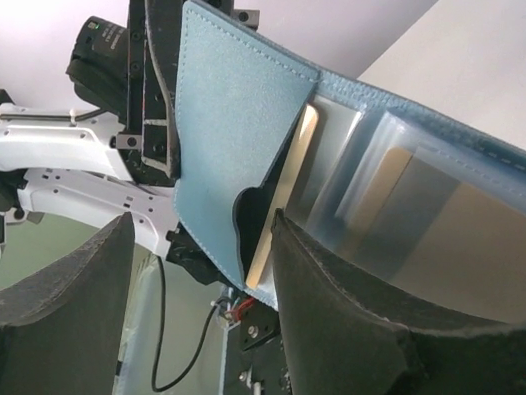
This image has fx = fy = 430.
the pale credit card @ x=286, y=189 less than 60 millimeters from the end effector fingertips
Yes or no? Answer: yes
